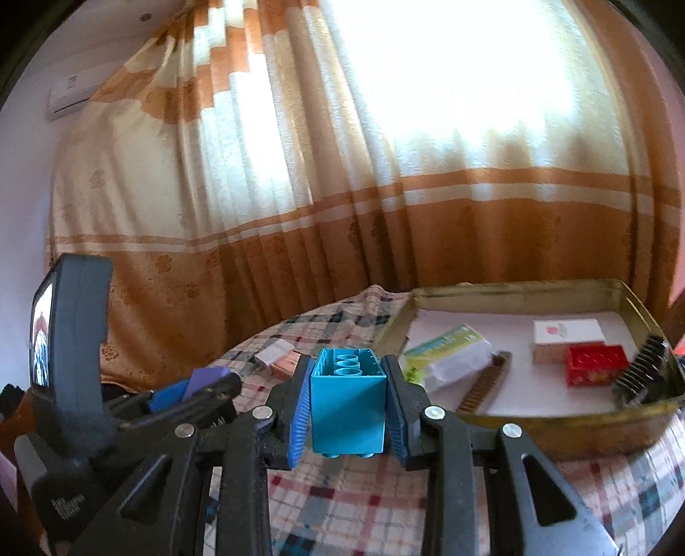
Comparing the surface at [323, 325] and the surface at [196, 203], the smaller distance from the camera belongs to the surface at [323, 325].
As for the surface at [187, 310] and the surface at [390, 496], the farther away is the surface at [187, 310].
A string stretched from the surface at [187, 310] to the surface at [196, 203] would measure 52.0 cm.
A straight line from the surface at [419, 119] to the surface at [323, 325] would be 48.3 cm long.
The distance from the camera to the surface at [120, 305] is 73.4 cm.
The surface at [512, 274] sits 48.4 cm from the camera.
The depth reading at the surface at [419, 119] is 47.2 cm.
